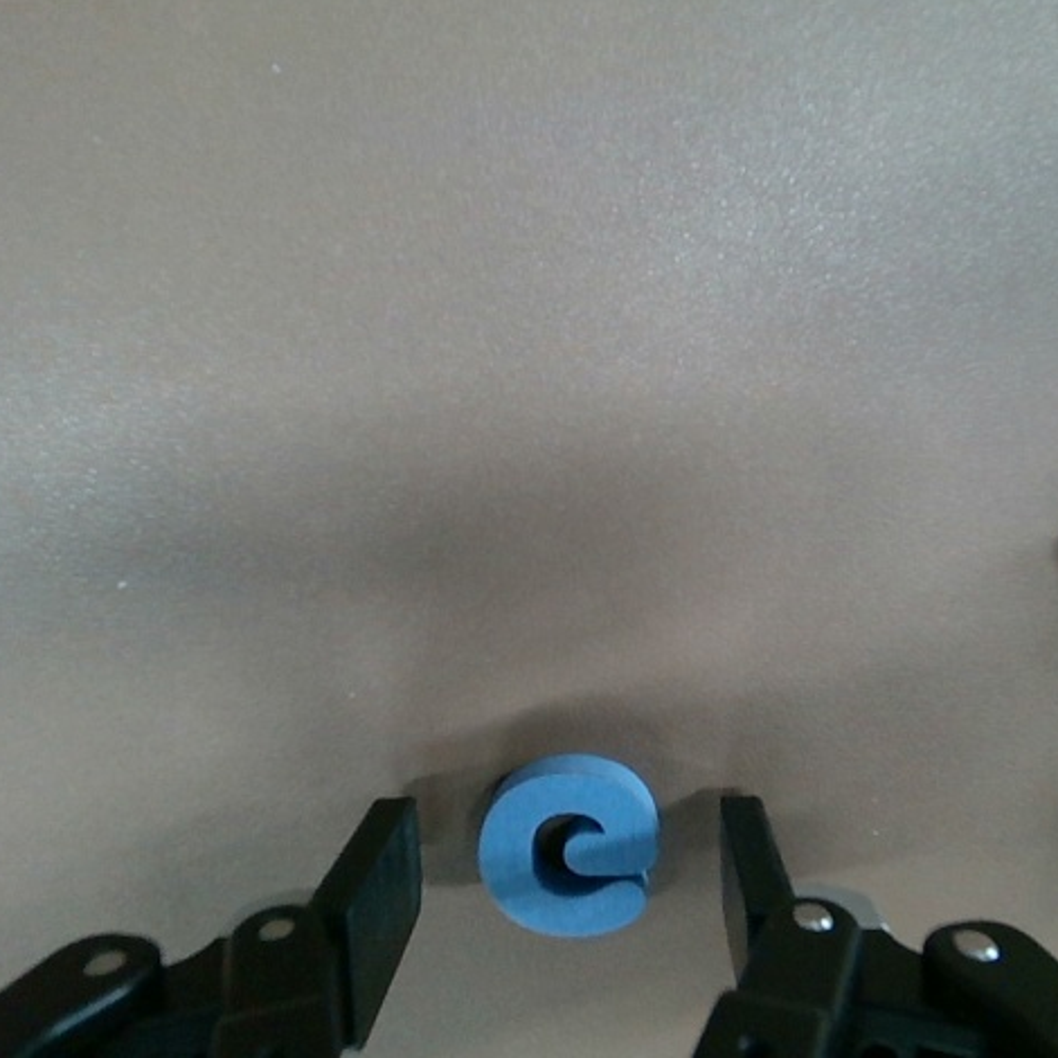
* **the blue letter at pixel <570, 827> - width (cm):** 3.1
